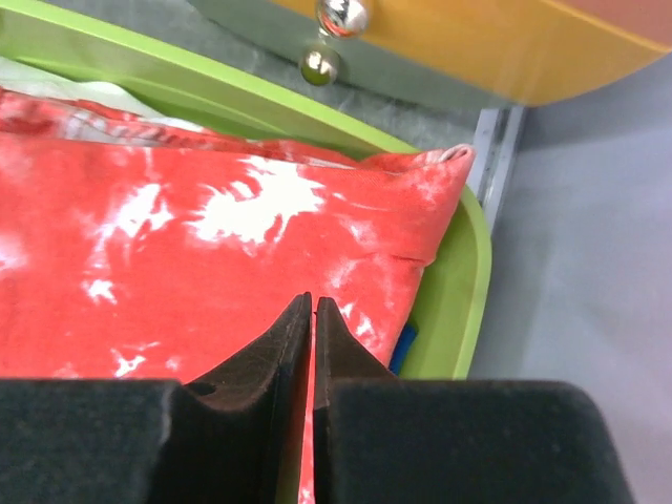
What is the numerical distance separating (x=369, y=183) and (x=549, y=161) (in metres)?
0.177

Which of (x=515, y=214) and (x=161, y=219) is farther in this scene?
(x=515, y=214)

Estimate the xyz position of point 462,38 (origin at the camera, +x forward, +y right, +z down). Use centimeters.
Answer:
(18.5, 5.2, -8.7)

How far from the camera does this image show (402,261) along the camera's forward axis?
250 millimetres

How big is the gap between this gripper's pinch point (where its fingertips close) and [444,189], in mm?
97

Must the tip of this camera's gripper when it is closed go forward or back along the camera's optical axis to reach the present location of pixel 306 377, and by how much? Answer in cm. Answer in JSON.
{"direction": "back", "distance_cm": 3.7}

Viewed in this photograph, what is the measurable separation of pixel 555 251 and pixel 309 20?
20.7 centimetres

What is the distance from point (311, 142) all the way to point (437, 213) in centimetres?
8.8

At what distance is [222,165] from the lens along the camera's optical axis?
231 mm

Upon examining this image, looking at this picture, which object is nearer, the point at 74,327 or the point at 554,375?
the point at 74,327

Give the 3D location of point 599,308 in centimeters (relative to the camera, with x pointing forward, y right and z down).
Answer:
(25.1, 14.5, 3.1)

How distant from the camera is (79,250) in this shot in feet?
0.726

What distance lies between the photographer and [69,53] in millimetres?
237

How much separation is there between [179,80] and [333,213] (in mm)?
108

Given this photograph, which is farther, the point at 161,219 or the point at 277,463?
the point at 161,219

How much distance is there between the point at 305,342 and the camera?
0.376 ft

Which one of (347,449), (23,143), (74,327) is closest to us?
(347,449)

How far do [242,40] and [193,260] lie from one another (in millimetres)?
155

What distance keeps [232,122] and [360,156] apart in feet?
0.267

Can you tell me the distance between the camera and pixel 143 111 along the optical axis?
0.260 meters

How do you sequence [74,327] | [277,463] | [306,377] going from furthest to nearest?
[74,327]
[306,377]
[277,463]

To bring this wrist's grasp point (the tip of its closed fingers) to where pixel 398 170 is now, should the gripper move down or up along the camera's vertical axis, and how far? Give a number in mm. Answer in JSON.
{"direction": "up", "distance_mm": 58}

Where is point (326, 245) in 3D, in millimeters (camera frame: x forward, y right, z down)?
(248, -6, -4)

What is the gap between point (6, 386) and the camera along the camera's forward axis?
1.31 inches

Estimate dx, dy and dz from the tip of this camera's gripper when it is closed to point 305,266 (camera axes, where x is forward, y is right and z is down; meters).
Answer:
(0.104, -0.010, -0.010)

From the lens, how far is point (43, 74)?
0.255 meters

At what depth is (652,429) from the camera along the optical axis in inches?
8.02
